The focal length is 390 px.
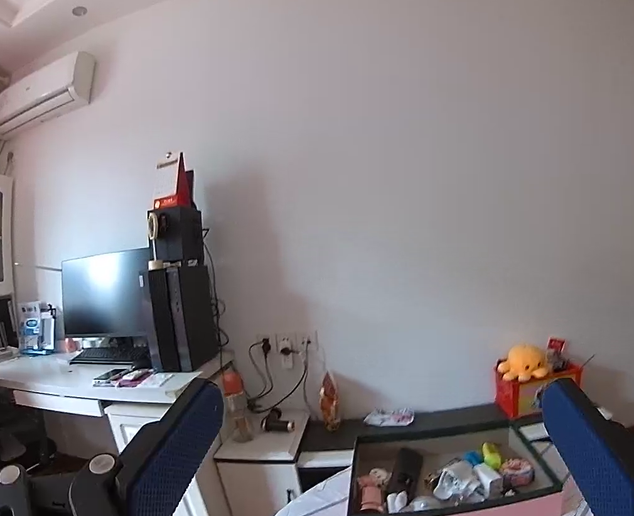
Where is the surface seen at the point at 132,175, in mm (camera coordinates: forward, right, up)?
(1717, -917, 398)

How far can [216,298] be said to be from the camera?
1.63 m

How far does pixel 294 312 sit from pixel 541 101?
4.836 ft

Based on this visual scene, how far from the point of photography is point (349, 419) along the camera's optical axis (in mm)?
1520

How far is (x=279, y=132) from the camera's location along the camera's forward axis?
1617 mm

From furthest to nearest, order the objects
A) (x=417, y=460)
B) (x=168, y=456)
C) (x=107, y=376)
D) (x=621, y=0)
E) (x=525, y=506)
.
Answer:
(x=621, y=0) > (x=107, y=376) > (x=417, y=460) > (x=525, y=506) > (x=168, y=456)

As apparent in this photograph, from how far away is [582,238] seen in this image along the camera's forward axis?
1434 mm

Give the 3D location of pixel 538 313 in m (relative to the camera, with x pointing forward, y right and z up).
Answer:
(1.454, 0.946, -0.241)

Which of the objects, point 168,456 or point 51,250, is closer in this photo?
point 168,456

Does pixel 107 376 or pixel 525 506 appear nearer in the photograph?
pixel 525 506

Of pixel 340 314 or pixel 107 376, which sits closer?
pixel 107 376

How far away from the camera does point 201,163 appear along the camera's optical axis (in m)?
1.66

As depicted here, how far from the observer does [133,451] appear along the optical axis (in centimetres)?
7.9

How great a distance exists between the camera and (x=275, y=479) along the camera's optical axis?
3.904 ft

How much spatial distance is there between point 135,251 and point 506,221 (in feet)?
5.16

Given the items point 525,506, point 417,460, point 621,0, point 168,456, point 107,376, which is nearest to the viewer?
point 168,456

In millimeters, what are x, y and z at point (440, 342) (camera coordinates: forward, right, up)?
(1506, 504, -347)

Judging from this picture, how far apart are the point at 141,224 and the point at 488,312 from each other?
5.276 ft

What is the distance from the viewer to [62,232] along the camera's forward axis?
5.820 feet

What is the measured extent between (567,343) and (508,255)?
0.51m

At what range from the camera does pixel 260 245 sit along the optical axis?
63.40 inches

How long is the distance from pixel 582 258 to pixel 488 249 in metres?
0.47

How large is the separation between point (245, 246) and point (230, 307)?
0.27 meters
